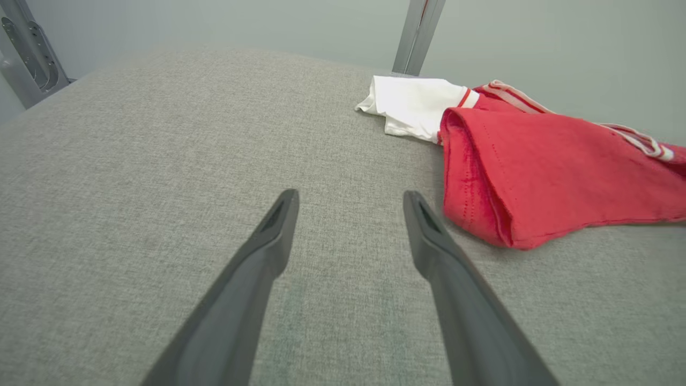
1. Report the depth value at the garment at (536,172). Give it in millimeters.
170 mm
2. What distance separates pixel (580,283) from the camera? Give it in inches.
6.4 in
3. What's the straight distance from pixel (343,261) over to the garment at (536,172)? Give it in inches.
5.5 in
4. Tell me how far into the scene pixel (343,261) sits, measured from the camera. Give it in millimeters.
152 mm
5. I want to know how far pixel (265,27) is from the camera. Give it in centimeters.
63.7 cm
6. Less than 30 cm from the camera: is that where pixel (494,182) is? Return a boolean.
True
